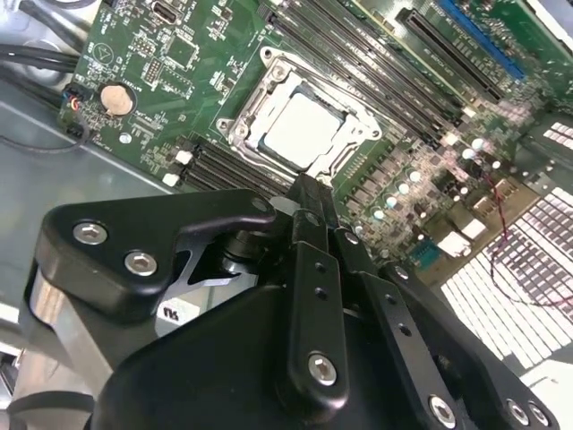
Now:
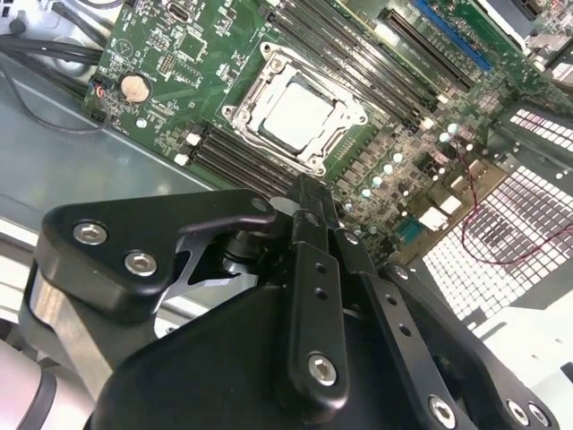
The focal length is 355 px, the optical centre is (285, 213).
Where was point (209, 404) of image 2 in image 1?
on the gripper
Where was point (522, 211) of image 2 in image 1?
[561, 242]
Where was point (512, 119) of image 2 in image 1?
[546, 134]
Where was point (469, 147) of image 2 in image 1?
[496, 165]
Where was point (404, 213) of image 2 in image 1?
[420, 236]
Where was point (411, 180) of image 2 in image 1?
[428, 200]
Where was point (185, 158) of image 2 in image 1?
[175, 177]
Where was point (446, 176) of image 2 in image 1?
[467, 196]
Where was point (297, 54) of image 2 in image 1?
[303, 60]
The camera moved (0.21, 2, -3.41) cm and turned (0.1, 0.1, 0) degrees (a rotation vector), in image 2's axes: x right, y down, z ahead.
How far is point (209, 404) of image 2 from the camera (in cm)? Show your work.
Match in image 1: it moves with the camera, so can't triangulate
Depth ≈ 5.6 cm
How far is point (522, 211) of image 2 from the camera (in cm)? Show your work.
Match in image 1: (561, 242)
Lens distortion: small
With the camera's turn undone = (561, 242) rotated by (-0.1, -0.1, 0) degrees = (560, 243)
Parallax in x = 560 − 522 = 38 px
Pixels from centre = 560 − 285 = 275 px
Depth = (focal length × move right − pixels from centre × move ahead) / parallax = (355 × 0.21 − 275 × (-3.41)) / 38 = (74.55 − (-937.75)) / 38 = 1012.3 / 38 = 26.6 cm
